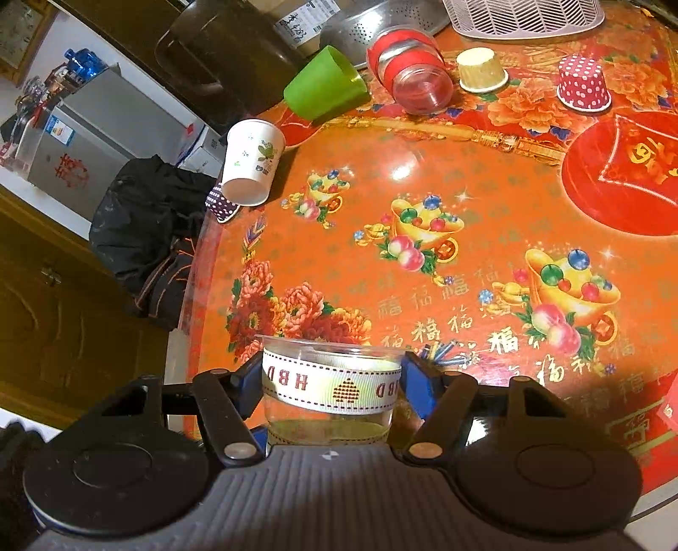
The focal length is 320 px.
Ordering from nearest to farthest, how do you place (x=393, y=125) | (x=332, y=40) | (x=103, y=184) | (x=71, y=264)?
(x=393, y=125), (x=332, y=40), (x=103, y=184), (x=71, y=264)

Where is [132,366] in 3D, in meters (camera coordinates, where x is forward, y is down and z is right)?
(1.455, 0.467, -1.124)

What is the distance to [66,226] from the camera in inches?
47.40

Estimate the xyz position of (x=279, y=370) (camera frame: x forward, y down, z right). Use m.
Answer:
(0.111, 0.032, -0.020)

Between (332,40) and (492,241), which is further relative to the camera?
(332,40)

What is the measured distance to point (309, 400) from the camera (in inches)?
4.14

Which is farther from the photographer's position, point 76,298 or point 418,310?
point 76,298

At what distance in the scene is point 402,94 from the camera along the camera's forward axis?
22.7 cm

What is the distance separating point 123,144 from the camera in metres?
1.056

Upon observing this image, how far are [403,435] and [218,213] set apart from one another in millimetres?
320

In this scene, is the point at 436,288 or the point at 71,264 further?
the point at 71,264

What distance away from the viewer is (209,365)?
0.896 ft

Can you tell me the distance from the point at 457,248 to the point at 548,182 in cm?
7.9

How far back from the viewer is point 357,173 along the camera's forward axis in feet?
0.875

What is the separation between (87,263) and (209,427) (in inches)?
71.57

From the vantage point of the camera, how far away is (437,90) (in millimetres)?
218

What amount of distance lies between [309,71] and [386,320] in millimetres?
284

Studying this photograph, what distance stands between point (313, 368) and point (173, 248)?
102.1cm

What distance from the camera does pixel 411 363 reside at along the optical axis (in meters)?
0.116

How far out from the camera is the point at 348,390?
0.345ft

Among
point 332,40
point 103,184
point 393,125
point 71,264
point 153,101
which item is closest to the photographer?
point 393,125

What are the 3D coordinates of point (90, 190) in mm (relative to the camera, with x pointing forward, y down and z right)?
(1124, -439, -1167)

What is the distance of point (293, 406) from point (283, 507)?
6.7cm
